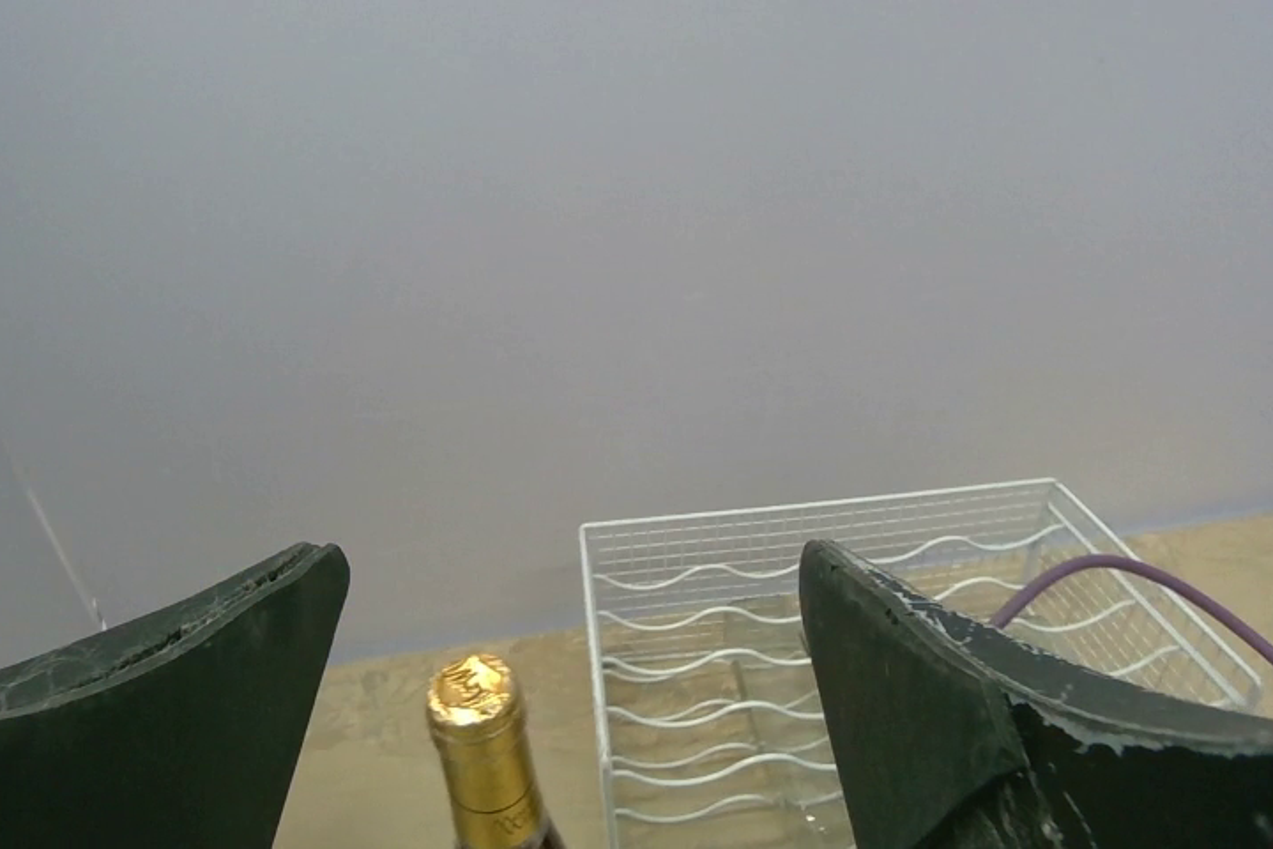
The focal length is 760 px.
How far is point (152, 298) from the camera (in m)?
0.486
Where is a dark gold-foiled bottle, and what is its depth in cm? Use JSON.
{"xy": [478, 717], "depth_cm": 21.4}
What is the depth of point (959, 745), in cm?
8.2
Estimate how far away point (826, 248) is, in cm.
54.3
